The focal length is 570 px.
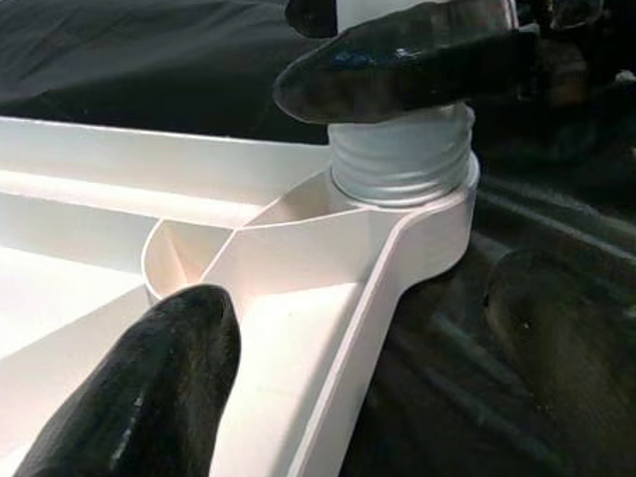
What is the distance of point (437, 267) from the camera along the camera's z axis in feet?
0.711

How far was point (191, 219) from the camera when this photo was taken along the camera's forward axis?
245mm

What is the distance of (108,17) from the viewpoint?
0.445 metres

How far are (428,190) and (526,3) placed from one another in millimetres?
69

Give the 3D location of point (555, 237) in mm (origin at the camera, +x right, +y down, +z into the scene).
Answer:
(96, 0, 231)

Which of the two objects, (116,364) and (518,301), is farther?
(518,301)

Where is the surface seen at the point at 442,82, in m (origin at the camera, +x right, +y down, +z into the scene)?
(0.033, -0.041, 0.150)

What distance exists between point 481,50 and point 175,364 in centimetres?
11.1

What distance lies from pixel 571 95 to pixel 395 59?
0.162 ft

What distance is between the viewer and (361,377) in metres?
0.173

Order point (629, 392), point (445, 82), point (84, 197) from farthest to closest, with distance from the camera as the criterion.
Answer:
point (84, 197) → point (445, 82) → point (629, 392)

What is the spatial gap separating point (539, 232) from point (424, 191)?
6.9 cm

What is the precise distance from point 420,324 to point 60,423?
0.525 feet

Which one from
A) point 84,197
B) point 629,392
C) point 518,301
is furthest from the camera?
point 84,197

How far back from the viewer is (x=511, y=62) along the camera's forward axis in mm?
145

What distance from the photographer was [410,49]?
14.6 cm

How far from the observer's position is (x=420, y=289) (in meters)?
0.221

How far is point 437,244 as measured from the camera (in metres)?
0.209

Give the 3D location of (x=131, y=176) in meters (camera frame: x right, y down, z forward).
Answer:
(-0.087, -0.029, 0.266)

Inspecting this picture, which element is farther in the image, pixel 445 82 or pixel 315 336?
pixel 315 336

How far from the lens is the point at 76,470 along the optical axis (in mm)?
57

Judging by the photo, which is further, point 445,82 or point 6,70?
point 6,70

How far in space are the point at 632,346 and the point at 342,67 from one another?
0.107 m
